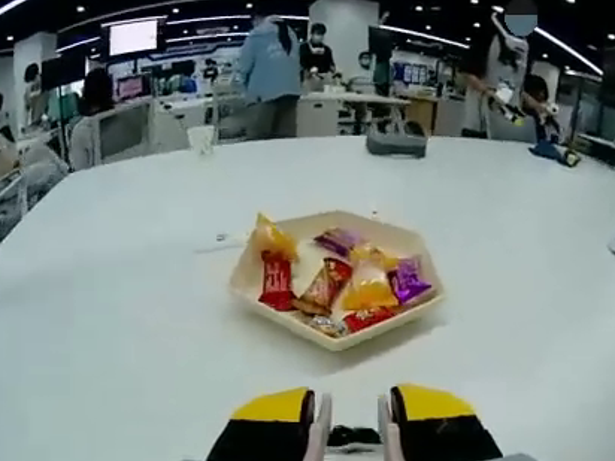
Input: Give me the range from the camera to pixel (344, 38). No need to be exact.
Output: About 475 centimeters
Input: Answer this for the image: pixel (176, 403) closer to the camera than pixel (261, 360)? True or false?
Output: True
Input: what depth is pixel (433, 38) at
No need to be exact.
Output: About 444 centimeters
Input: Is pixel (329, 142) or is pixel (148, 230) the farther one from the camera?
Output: Pixel (329, 142)
